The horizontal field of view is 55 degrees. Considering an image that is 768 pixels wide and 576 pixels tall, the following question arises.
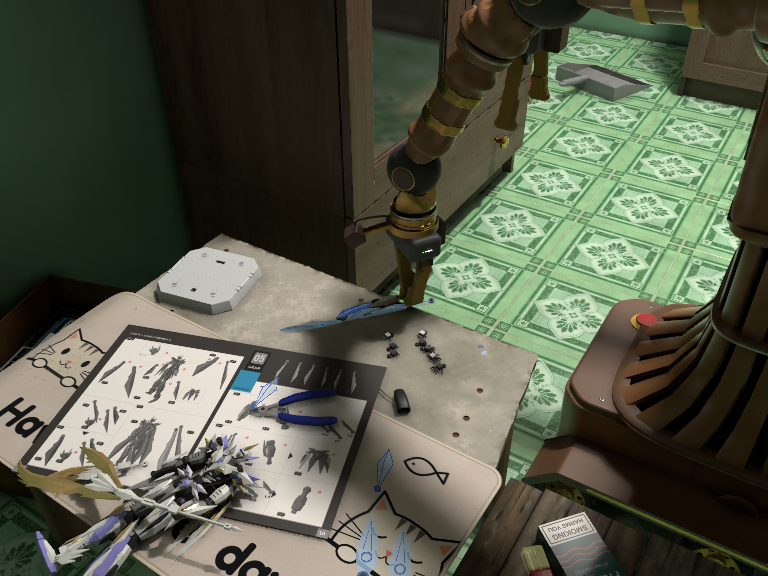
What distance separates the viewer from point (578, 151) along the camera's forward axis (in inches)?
82.79

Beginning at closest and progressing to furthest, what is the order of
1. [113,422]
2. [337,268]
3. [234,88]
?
[113,422], [234,88], [337,268]

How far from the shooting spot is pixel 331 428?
89.8 centimetres

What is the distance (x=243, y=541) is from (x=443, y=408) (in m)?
0.295

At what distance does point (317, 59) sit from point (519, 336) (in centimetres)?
67.2

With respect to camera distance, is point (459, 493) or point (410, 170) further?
point (410, 170)

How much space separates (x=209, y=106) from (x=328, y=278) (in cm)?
44.1

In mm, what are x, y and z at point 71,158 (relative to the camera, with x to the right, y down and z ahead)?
(-541, -224, 1271)

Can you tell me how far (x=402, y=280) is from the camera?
107.9cm

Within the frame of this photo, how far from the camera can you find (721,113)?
2.300m

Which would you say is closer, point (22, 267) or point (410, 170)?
point (410, 170)

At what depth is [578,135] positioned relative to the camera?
7.164 ft

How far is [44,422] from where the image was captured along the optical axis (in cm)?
91.2

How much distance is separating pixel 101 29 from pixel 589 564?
43.63 inches

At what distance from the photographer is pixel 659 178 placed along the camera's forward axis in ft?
6.485

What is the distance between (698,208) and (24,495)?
1619mm

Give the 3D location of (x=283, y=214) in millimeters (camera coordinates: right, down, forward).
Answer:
(-191, -140, 1394)

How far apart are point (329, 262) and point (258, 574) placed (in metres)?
0.733

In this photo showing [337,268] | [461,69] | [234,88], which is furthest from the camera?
[337,268]

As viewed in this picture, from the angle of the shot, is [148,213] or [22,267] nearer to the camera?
[22,267]

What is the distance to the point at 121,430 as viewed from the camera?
897 millimetres

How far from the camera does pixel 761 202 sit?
0.757 metres

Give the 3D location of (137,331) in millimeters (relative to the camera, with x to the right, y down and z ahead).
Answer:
(-350, 62, 1043)
